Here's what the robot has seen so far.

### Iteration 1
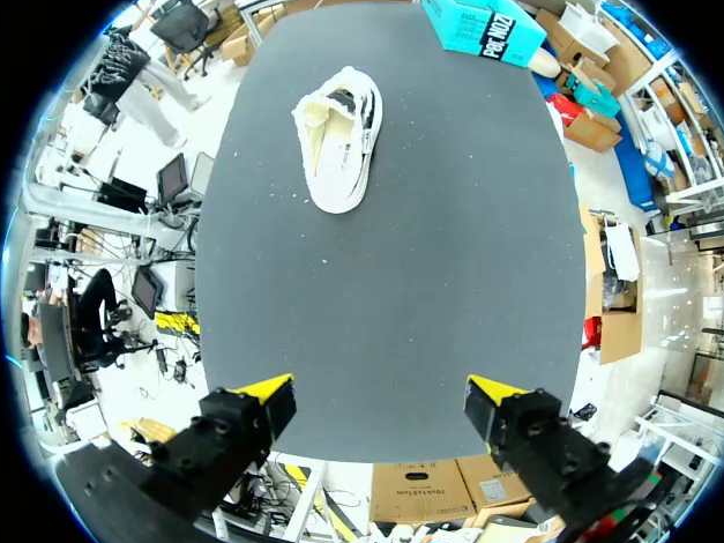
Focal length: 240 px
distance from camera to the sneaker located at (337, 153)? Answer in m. About 0.323m.
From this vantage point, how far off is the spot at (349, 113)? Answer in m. 0.247m, roughly.
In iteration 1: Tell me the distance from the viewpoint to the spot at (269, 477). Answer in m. Its depth is about 0.986m.
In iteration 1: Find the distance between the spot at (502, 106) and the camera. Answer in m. It's 0.331m away.

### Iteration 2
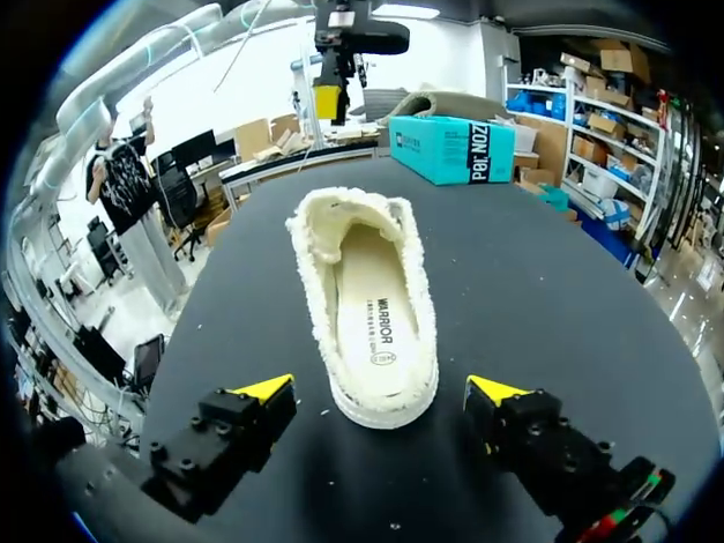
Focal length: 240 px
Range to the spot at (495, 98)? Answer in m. About 2.566m.
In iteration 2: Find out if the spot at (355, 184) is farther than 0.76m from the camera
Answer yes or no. no

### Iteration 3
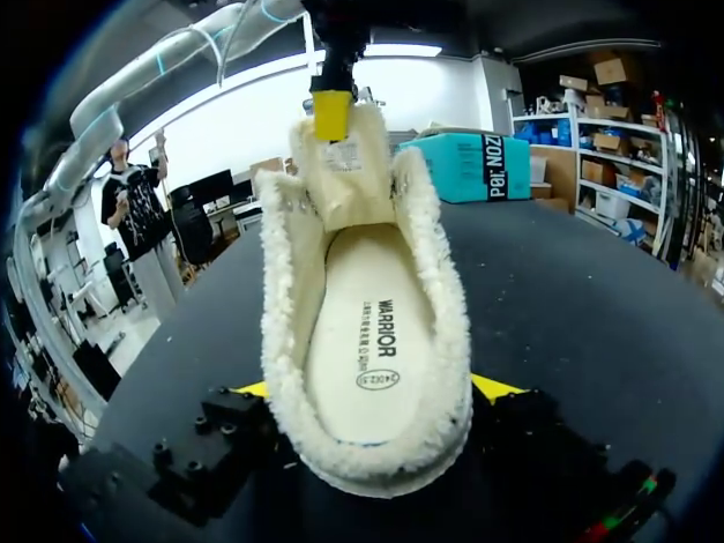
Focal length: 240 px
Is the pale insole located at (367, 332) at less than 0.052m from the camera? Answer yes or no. no

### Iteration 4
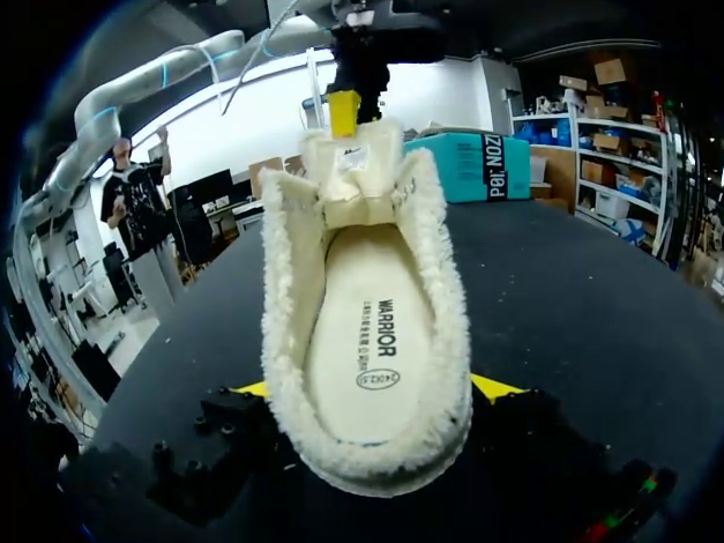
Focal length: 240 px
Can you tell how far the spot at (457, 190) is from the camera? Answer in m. I'd say 0.436m.

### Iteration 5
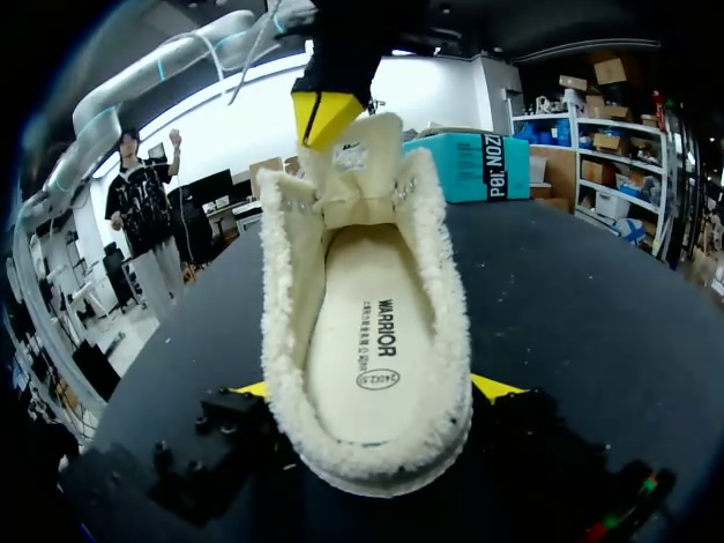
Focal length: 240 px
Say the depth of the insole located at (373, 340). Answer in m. It's about 0.105m away.

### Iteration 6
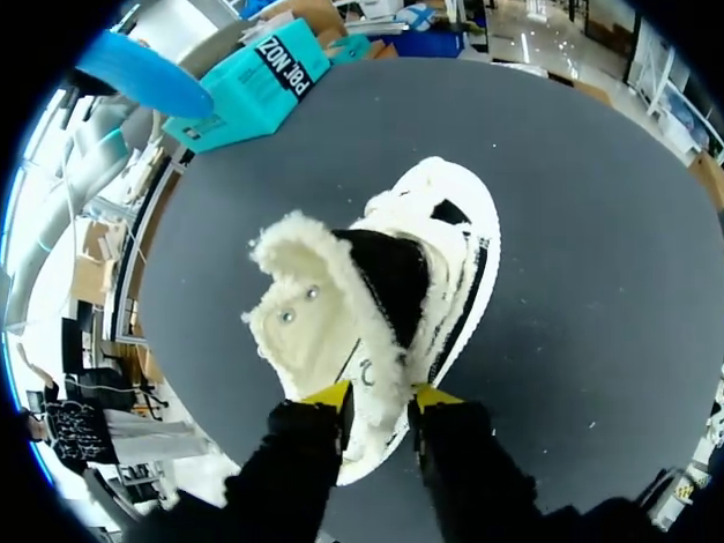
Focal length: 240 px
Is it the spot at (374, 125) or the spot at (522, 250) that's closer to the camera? It's the spot at (522, 250).
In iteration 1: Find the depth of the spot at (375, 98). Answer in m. The camera is 0.317m from the spot at (375, 98).
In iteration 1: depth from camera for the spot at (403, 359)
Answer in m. Its depth is about 0.317m.
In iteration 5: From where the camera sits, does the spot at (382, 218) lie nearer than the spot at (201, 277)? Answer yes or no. yes
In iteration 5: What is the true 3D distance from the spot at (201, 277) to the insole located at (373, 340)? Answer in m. Straight line: 0.336m.
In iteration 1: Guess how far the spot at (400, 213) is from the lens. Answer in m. Looks like 0.331m.
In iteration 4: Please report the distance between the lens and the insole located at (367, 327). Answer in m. 0.113m from the camera.
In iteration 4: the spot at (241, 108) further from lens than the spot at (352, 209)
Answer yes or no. yes
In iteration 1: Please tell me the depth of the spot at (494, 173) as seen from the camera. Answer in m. I'd say 0.323m.
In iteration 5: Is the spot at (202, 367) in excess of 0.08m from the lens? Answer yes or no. yes
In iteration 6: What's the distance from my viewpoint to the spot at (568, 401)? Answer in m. 0.117m.
